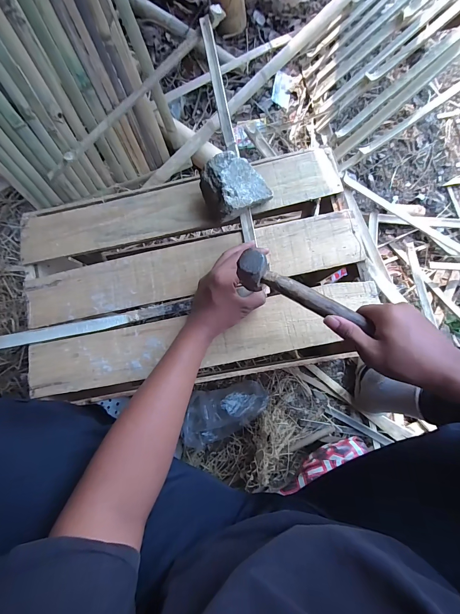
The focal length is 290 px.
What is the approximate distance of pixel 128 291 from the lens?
0.509 metres

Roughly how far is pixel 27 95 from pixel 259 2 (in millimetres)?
763

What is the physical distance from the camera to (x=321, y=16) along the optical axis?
0.776 metres

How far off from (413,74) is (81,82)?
75.2 cm

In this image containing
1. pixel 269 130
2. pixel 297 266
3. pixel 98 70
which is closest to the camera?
pixel 297 266

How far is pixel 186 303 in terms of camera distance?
487 mm

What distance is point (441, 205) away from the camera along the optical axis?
0.799 m

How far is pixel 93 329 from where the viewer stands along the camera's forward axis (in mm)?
503

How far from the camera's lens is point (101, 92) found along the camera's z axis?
675mm

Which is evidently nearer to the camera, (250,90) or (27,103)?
(27,103)

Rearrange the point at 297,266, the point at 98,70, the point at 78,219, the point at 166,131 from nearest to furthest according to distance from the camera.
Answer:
the point at 297,266
the point at 78,219
the point at 98,70
the point at 166,131

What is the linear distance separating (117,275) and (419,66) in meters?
0.799

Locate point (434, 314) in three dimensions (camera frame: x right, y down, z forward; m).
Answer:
(0.527, 0.020, 0.747)

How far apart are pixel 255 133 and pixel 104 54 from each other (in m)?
0.384

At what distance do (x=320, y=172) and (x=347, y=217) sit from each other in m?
0.095

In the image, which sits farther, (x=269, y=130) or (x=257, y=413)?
(x=269, y=130)

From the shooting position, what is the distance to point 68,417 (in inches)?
15.95

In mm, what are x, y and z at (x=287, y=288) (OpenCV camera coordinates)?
(71, -22, 361)

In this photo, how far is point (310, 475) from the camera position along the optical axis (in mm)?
529

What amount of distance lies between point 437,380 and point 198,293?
324 mm

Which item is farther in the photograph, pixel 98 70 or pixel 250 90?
pixel 250 90

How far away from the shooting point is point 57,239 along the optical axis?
0.535m

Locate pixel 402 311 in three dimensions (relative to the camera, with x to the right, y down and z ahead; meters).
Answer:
(0.189, 0.005, 0.319)
